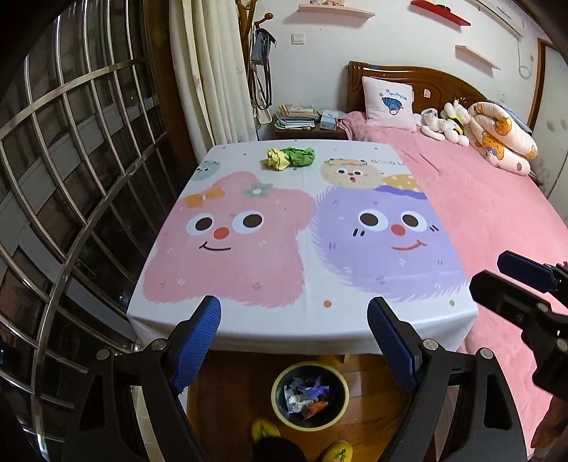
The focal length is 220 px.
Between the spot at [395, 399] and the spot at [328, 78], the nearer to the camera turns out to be the spot at [395, 399].
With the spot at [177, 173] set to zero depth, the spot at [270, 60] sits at 21.8cm.
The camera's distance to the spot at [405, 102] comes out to 114.2cm.
